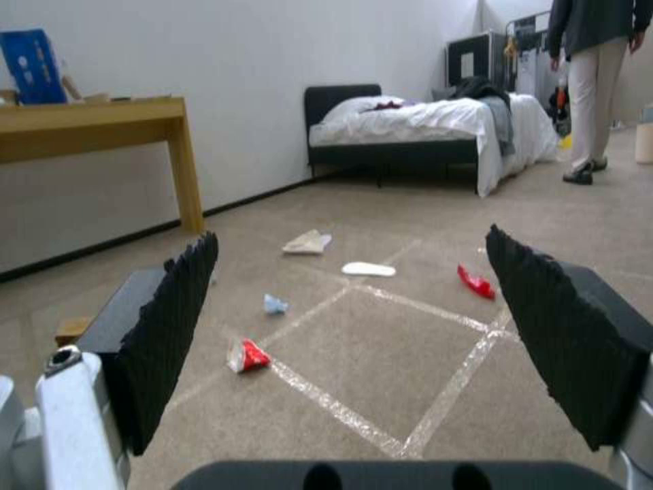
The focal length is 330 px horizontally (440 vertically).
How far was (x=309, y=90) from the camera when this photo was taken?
3.821m

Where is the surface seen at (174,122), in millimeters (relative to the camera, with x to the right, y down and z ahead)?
(-1177, -701, 2530)

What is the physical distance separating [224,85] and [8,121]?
1.625 meters

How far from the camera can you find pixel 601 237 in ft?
5.325

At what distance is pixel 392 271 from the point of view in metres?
1.568

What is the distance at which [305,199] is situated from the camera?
126.62 inches

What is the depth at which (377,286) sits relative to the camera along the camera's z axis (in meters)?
1.467

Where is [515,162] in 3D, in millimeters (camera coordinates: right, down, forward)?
(1655, -539, 2927)

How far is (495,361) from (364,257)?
34.90 inches

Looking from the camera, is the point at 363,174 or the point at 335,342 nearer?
the point at 335,342

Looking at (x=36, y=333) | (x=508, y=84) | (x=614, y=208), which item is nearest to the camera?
(x=36, y=333)

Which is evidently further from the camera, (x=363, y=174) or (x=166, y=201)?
(x=363, y=174)

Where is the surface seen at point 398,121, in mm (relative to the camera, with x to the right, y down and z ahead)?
(646, -850, 3062)

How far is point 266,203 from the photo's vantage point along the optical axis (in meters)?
3.300

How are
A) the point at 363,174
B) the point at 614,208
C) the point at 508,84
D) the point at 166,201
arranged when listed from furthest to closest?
1. the point at 508,84
2. the point at 363,174
3. the point at 166,201
4. the point at 614,208

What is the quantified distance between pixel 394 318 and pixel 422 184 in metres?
2.186

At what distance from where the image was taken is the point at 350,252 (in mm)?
1855

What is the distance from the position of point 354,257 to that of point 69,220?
2074 millimetres

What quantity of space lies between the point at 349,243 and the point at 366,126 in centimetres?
159.5

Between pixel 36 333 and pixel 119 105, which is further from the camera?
pixel 119 105

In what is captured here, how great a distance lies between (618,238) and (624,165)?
1.842 metres

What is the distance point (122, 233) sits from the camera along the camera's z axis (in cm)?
258.3

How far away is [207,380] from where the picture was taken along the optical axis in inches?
41.25
